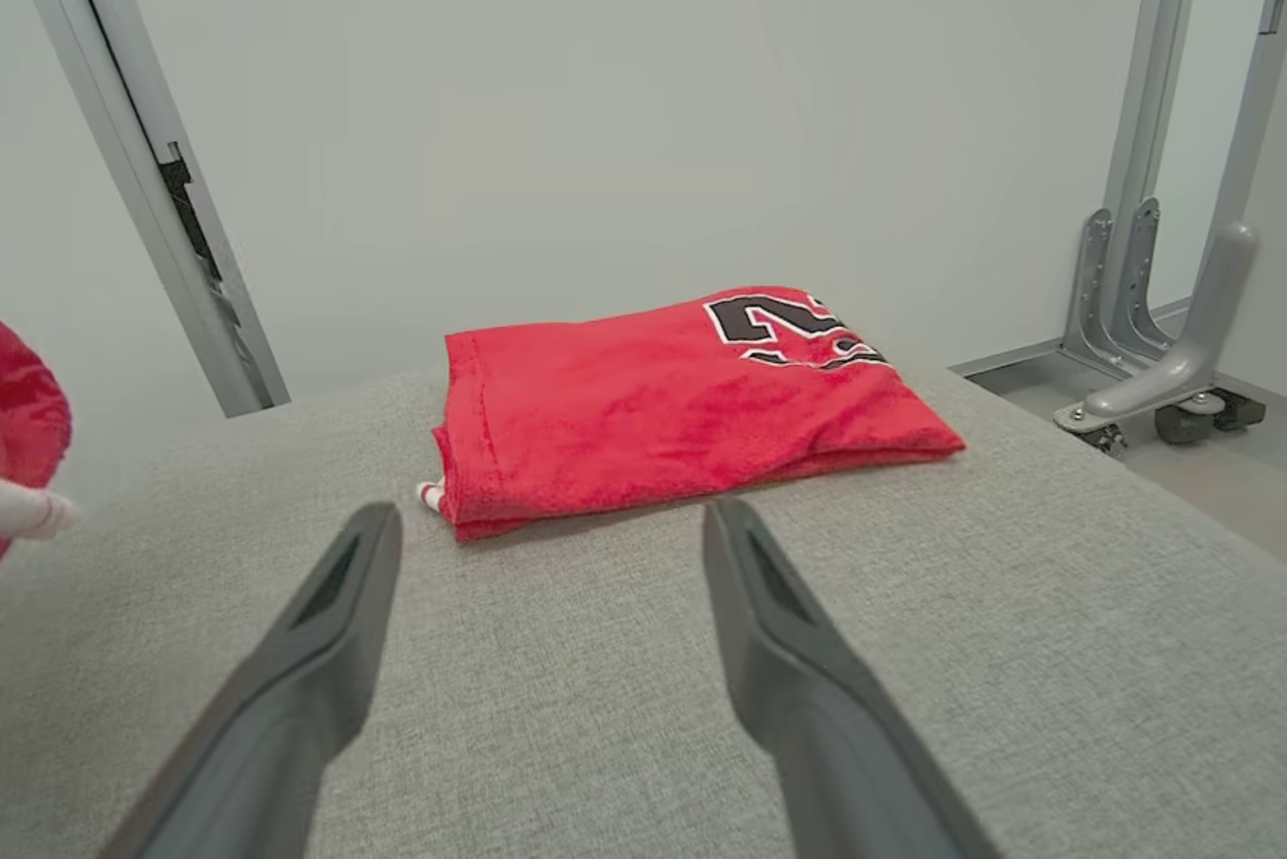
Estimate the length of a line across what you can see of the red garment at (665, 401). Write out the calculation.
True span ≈ 20.2 cm
Edge pixels: (437, 441), (884, 363)
Span in pixels = √((884 − 437)² + (441 − 363)²) = 454 px
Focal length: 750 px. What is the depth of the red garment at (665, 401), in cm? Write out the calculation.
Distance from the camera = focal length × true span ÷ span in pixels = 750 × 20.2 ÷ 454 = 33.4 cm
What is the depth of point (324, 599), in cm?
8.8
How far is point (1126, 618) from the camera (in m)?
0.23
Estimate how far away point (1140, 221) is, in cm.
84.9
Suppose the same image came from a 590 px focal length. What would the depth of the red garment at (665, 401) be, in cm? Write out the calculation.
Distance from the camera = focal length × true span ÷ span in pixels = 590 × 20.2 ÷ 454 = 26.3 cm
